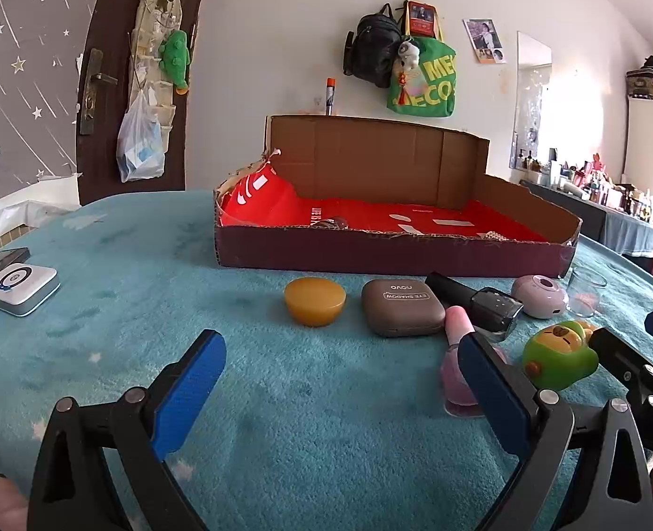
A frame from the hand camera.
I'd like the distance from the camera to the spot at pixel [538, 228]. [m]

Estimated at 0.288 m.

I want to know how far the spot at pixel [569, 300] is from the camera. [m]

Somewhere near 0.203 m.

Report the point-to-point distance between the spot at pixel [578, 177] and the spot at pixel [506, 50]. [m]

0.862 m or so.

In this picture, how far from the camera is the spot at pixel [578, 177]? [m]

It's about 1.189 m away.

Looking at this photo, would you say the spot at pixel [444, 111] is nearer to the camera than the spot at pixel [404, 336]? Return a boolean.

false

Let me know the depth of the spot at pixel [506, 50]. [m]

Somewhere near 1.047 m.

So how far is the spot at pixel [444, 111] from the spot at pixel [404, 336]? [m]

The distance is about 1.301 m.

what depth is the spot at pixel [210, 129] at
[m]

Maybe 1.235 m.

